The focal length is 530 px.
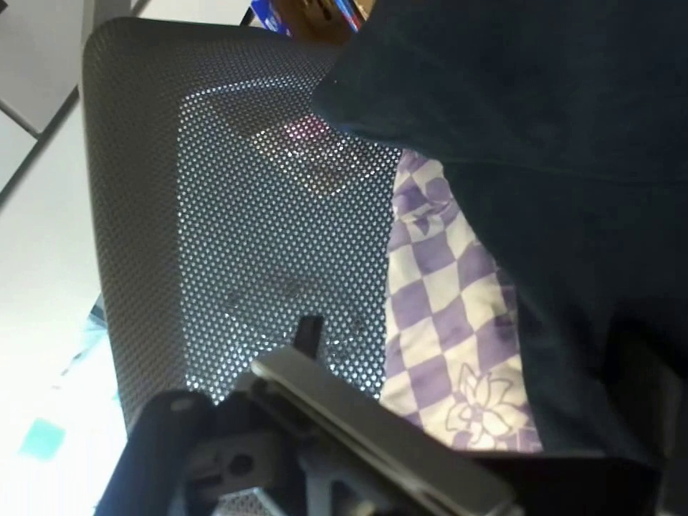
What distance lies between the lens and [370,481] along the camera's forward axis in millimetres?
83

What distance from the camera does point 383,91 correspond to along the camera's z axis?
0.200 metres

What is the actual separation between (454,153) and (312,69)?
0.181 metres

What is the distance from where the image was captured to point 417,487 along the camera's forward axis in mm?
76

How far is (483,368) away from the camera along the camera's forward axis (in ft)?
0.590

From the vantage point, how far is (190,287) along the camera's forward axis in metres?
0.272

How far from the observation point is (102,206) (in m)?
0.274

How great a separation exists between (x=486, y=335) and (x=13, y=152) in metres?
0.425

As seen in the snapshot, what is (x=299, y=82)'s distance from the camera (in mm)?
327

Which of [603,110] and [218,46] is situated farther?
[218,46]

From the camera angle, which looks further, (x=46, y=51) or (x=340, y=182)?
(x=46, y=51)

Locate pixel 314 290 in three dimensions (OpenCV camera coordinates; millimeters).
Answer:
(-14, 16, 257)

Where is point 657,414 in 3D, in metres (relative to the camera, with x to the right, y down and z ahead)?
(0.080, 0.040, 0.131)

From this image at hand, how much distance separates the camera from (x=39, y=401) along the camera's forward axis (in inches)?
18.13

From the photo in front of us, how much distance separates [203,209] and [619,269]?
207 millimetres

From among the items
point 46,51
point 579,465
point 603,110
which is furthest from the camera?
point 46,51

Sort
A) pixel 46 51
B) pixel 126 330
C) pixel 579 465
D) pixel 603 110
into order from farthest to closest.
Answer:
1. pixel 46 51
2. pixel 126 330
3. pixel 603 110
4. pixel 579 465

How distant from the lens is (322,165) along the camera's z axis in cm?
28.0

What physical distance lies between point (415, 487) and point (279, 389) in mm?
42

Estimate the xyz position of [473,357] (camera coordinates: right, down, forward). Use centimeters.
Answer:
(4.6, 3.5, 18.3)

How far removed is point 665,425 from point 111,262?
247mm

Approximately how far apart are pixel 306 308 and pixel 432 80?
0.122m

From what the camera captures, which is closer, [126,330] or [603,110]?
[603,110]
